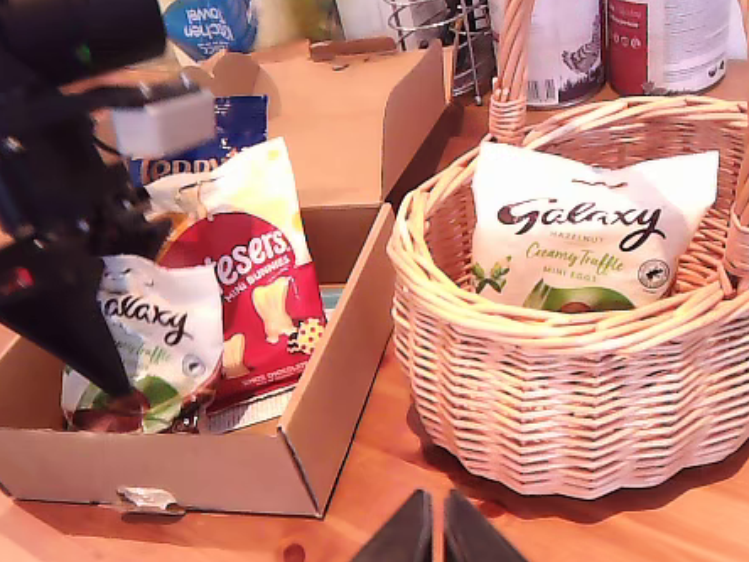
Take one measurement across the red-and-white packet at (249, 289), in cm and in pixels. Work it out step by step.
Physical size: about 13.8 cm
Opposite edges: (210, 171), (282, 387)
Size in the image = sqrt((282 - 210)^2 + (387 - 171)^2) = 228 px
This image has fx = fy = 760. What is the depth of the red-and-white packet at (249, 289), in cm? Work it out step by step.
Distance from the camera = focal length * physical size / size in the image = 760 * 13.8 / 228 = 46.0 cm
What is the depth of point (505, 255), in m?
0.348
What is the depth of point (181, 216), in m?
0.443
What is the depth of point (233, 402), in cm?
46.7
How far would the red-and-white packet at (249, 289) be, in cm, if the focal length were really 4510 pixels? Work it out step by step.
Distance from the camera = focal length * physical size / size in the image = 4510 * 13.8 / 228 = 273.0 cm
